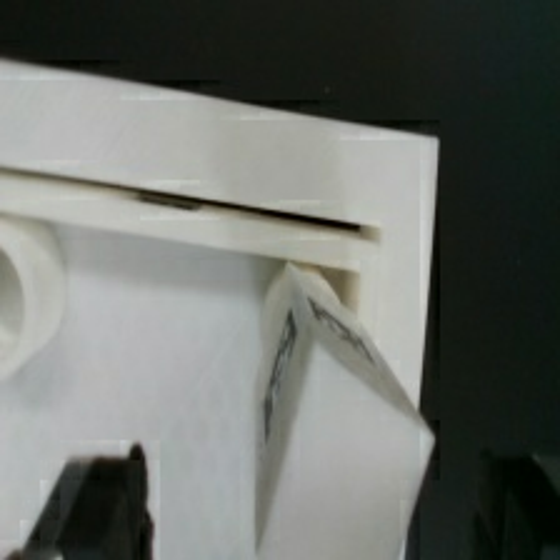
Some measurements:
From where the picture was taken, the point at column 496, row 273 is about 18.3 cm away.
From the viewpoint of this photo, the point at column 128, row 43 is 16.0 cm away.
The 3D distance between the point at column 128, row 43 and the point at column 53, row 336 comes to 7.5 cm.
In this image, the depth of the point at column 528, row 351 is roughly 18.8 cm.
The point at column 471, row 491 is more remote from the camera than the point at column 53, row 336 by 2.6 cm.
